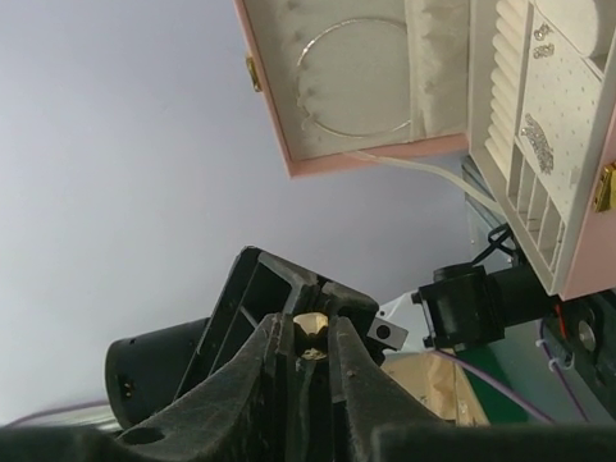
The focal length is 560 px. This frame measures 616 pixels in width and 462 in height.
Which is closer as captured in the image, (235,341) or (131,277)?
(235,341)

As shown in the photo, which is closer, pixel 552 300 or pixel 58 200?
pixel 552 300

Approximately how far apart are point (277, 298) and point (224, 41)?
0.584 metres

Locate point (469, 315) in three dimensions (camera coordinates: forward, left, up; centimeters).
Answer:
(55.8, -16.5, -8.6)

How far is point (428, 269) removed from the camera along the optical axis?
910 millimetres

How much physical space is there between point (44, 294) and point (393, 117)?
2.148 feet

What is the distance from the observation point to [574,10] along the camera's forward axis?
26.3 centimetres

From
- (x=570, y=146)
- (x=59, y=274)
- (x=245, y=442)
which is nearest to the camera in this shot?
(x=245, y=442)

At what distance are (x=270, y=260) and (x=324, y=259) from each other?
673 millimetres

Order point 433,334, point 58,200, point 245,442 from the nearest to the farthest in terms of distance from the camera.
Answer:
point 245,442 → point 433,334 → point 58,200

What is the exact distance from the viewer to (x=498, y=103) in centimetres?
44.4

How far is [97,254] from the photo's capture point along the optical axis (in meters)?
0.853

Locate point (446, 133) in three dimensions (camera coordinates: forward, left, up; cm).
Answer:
(50.4, -12.6, 8.8)

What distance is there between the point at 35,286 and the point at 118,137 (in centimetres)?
28.3

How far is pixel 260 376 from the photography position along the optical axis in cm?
9.6

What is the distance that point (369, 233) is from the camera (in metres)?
0.874

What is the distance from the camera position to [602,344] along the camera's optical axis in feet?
1.666

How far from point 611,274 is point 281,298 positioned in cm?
25.8

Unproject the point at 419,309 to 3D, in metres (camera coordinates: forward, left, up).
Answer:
(0.581, -0.118, -0.083)

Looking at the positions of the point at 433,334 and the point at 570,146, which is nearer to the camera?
the point at 570,146

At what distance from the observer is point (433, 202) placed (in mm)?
860

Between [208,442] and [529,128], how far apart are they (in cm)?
36.0

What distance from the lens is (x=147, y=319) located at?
0.910 metres
